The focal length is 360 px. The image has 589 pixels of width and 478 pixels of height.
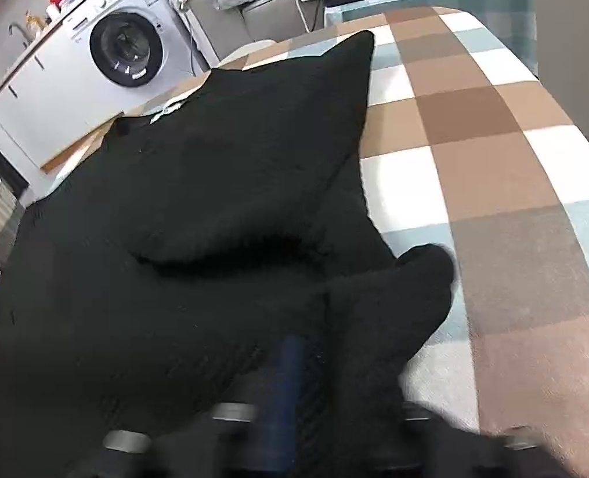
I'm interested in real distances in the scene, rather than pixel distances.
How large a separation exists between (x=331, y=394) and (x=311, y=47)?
43.2 cm

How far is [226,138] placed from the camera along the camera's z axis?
1.024ft

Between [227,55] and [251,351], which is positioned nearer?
[251,351]

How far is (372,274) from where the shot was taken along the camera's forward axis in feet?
0.54

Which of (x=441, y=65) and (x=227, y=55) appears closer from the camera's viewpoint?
(x=441, y=65)

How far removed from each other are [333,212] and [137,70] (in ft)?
7.68

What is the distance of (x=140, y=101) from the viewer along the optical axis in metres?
2.23

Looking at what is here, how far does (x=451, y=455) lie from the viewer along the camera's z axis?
6.3 cm

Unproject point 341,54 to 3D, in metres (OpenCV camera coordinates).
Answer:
(0.044, -0.187, 0.320)

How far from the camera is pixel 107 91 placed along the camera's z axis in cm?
220.0

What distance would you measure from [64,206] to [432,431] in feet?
1.61

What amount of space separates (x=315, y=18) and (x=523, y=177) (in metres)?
1.61

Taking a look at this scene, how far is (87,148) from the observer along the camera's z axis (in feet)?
1.93

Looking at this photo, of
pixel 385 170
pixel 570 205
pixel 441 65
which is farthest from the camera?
pixel 441 65

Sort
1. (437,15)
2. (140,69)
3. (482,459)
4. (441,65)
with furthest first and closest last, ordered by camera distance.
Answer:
1. (140,69)
2. (437,15)
3. (441,65)
4. (482,459)

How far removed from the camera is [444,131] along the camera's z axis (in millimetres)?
230

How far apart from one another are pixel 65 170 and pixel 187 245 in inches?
20.82

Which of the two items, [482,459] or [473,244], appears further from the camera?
[473,244]

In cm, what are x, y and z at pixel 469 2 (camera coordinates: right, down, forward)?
(46.4, -66.5, 72.7)

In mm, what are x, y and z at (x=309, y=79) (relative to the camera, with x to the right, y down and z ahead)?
(13, -154, 317)

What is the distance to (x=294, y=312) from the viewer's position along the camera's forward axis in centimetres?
16.9

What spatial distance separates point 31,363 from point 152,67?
218.7 centimetres

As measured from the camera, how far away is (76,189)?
1.402 feet
